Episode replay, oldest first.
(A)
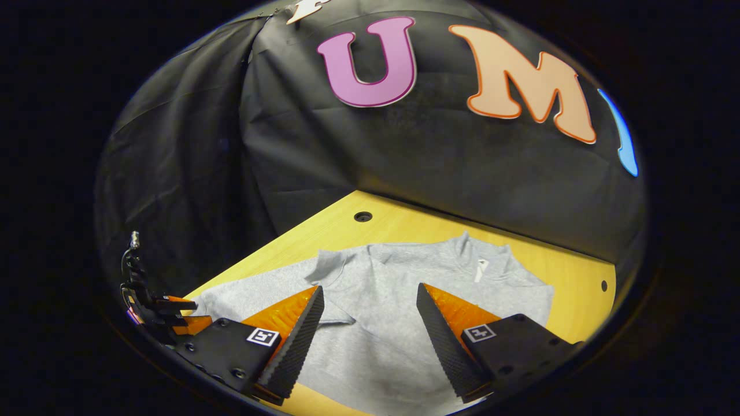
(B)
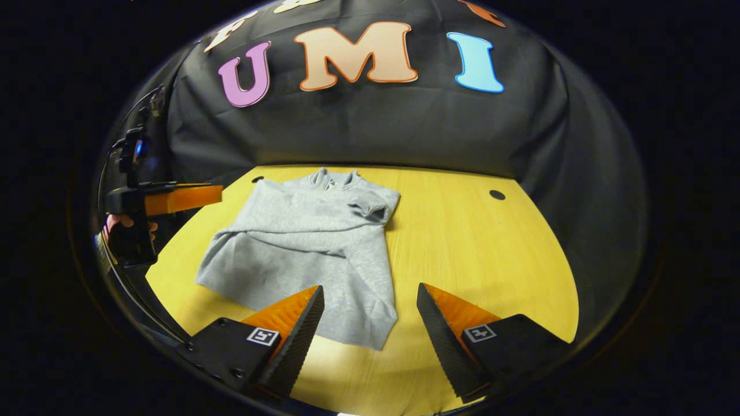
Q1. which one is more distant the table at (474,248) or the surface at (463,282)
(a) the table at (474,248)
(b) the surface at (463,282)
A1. a

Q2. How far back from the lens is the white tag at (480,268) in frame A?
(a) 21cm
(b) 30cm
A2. b

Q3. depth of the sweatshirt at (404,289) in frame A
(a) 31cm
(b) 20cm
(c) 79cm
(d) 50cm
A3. a

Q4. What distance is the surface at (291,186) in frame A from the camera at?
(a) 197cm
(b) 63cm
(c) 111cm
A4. b

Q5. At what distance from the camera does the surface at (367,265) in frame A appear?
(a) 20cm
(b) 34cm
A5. b

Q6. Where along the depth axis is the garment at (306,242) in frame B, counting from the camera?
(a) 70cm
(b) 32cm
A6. b

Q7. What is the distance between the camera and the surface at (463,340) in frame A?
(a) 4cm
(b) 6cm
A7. b

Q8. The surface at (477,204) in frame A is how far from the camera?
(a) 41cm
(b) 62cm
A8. a

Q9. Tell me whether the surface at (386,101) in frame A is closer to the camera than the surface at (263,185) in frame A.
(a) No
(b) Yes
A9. b

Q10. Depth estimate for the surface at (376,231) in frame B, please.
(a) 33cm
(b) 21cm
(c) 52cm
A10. a

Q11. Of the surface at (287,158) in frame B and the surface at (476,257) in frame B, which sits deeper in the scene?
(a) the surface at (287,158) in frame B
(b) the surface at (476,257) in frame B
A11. a

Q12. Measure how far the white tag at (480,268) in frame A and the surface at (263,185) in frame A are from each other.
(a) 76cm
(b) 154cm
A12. a

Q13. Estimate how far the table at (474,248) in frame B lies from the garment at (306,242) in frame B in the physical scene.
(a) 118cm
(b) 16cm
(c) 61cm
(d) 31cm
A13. d

